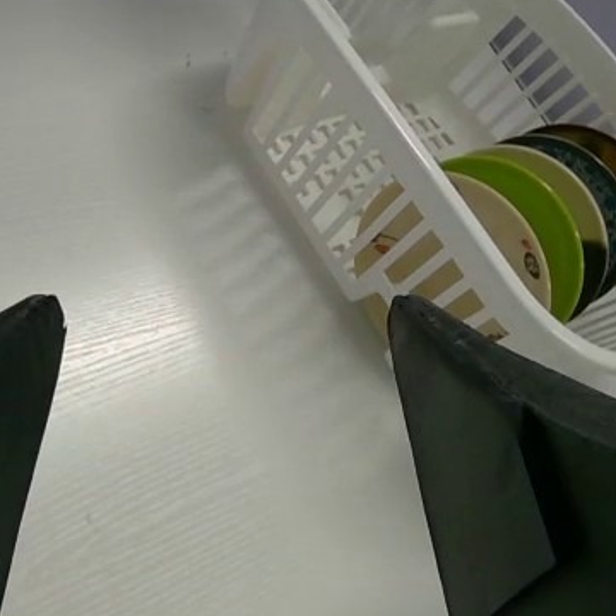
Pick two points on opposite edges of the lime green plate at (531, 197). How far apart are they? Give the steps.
Physical span ≈ 11.5 cm
Edge pixels: (480, 153), (581, 289)
Apparent span = √((581 - 480)² + (289 - 153)²) = 169 px
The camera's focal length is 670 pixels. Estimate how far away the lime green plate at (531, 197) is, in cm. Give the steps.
Depth = focal length × physical span / apparent span = 670 × 11.5 / 169 = 45.6 cm
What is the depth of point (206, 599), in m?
0.369
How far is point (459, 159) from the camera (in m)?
0.489
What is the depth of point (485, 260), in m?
0.376
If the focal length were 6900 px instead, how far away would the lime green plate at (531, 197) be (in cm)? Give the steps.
Depth = focal length × physical span / apparent span = 6900 × 11.5 / 169 = 469.5 cm
